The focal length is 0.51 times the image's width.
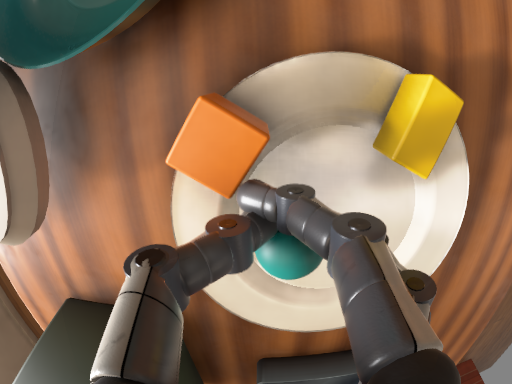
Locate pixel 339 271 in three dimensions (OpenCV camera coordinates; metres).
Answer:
(0.022, 0.021, 0.065)

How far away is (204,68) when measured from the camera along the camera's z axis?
5.69 inches

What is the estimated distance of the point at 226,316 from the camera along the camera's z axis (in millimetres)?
228

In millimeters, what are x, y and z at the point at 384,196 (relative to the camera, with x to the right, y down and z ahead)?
(91, 3, 171)

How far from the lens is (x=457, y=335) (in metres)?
0.26

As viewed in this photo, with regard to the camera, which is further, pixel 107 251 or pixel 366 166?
pixel 107 251

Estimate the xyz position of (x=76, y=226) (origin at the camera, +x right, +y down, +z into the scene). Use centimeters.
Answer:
(-15.7, 3.0, 19.2)

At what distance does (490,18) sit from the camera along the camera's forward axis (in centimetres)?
11.5

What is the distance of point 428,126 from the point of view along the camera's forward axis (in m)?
0.11

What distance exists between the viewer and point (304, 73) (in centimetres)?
13.0

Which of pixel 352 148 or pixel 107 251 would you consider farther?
pixel 107 251

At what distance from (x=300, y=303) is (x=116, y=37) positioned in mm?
240

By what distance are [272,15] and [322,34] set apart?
3.2 cm

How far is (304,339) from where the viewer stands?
0.798 feet

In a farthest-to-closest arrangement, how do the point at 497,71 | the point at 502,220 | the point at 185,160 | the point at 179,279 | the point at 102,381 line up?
the point at 502,220 → the point at 497,71 → the point at 185,160 → the point at 179,279 → the point at 102,381

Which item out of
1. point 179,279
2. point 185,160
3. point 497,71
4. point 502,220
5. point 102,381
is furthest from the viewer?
point 502,220

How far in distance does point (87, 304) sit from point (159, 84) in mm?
233

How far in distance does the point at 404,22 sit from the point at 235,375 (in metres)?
0.40

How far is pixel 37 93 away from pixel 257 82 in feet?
0.57

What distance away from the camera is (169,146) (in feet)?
0.54

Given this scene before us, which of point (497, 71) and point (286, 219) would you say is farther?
point (497, 71)

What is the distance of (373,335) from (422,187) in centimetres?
15.9

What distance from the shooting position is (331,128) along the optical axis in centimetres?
15.3
